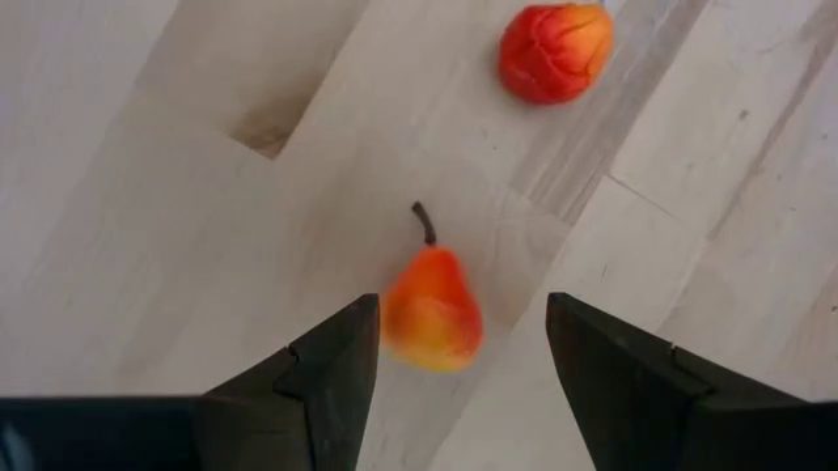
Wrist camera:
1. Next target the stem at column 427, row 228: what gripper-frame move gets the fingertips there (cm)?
left: 0.8 centimeters, then up: 1.1 centimeters, then forward: 3.3 centimeters
